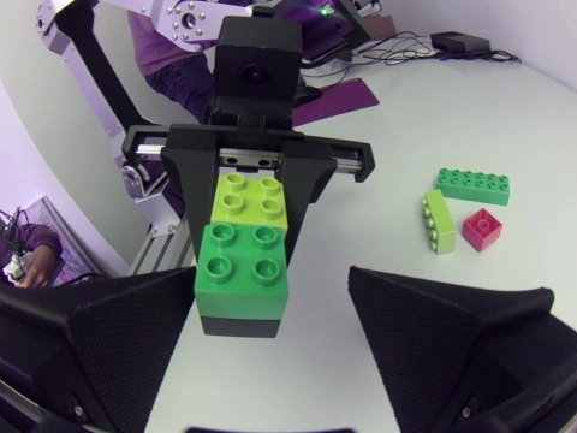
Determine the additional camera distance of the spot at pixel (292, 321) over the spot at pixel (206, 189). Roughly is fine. approx. 0.12 m
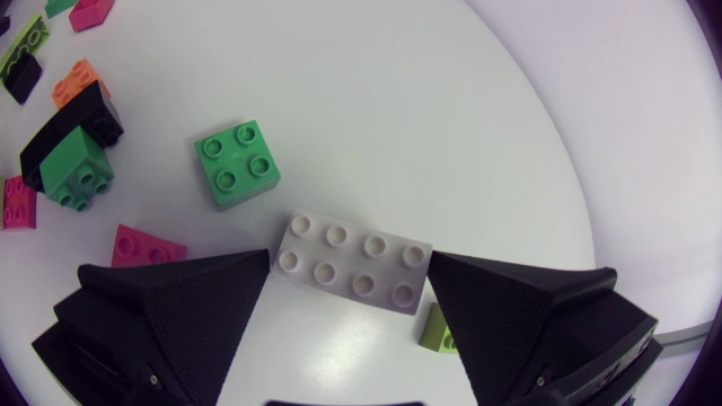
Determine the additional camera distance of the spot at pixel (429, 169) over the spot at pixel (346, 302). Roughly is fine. approx. 0.05 m
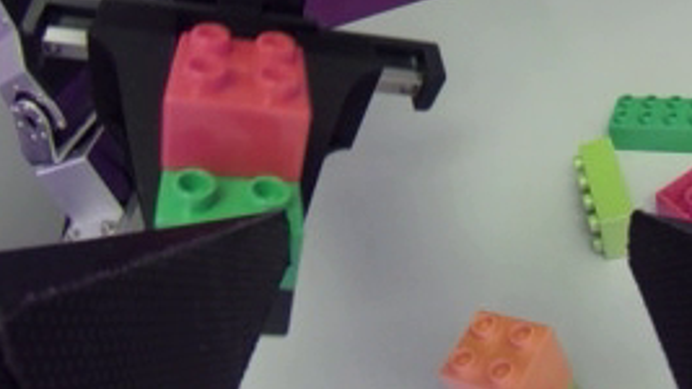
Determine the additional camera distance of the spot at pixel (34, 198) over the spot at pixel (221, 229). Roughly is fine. approx. 1.28 m
